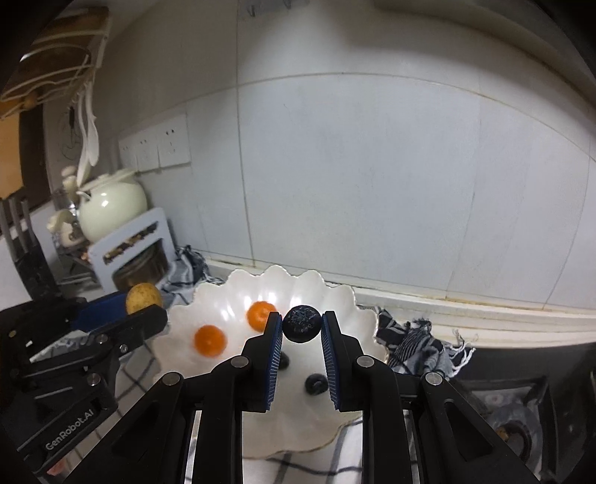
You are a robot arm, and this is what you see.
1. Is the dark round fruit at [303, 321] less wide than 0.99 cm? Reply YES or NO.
NO
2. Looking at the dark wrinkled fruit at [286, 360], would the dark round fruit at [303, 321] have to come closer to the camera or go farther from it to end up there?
farther
